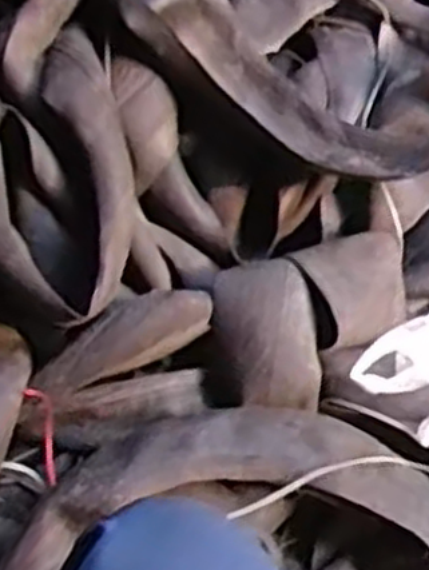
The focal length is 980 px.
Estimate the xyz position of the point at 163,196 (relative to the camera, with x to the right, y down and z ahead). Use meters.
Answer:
(-0.047, -0.083, 0.927)

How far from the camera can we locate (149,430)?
83.3 centimetres

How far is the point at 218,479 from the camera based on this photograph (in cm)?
82.7

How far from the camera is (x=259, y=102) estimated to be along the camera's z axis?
95.7cm

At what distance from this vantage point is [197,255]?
944 millimetres

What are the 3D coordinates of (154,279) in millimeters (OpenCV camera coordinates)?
(-56, -5, 930)

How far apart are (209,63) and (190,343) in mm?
271

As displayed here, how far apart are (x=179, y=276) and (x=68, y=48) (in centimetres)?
23.6

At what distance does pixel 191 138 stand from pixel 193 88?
47 millimetres

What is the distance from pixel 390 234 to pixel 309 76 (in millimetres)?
189

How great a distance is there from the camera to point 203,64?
93.8cm

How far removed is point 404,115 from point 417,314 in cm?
20.2

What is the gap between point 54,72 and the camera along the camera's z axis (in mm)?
917

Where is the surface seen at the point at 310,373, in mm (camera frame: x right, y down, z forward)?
(86, 78, 863)

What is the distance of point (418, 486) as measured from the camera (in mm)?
848

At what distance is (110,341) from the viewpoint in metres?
0.87

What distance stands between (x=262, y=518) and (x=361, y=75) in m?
0.45

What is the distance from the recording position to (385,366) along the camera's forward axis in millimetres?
887
